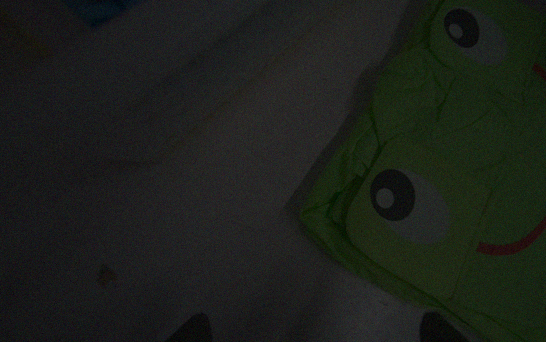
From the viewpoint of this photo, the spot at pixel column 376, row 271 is 13.0 centimetres away.
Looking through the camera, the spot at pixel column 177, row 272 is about 13.5 centimetres away.
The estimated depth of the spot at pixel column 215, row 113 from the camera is 15.7 centimetres.
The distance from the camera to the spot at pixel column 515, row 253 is 13.4 centimetres.
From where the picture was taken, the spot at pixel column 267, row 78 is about 16.6 centimetres away.
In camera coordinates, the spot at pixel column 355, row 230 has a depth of 12.7 centimetres.
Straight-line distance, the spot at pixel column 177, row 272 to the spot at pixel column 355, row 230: 10.1 centimetres.
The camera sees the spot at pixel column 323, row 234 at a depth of 13.3 centimetres.
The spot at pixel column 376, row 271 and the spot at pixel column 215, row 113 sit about 13.3 centimetres from each other.
